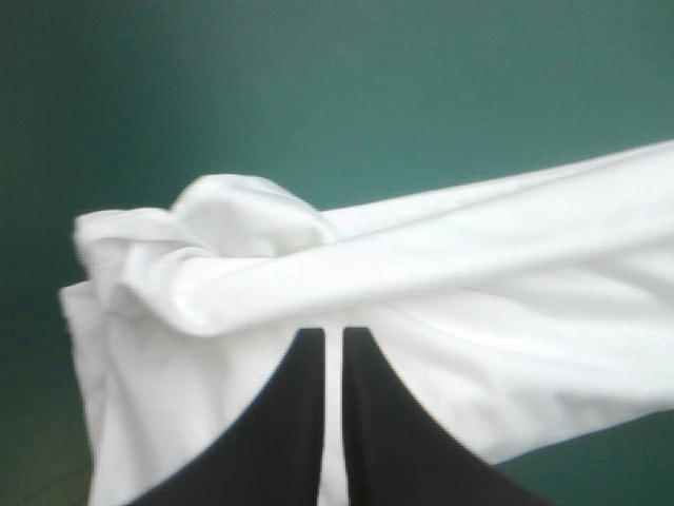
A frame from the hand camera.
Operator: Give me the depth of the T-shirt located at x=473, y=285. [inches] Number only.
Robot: 11.6
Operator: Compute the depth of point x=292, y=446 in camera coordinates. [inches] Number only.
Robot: 2.8
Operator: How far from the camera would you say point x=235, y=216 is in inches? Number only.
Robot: 11.3
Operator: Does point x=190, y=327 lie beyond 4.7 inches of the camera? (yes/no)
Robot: yes
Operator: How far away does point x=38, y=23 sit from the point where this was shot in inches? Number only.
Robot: 12.1
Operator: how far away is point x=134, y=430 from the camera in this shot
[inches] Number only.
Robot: 10.7
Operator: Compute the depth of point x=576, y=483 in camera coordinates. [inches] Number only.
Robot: 11.5
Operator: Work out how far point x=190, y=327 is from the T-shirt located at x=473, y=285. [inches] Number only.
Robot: 6.1
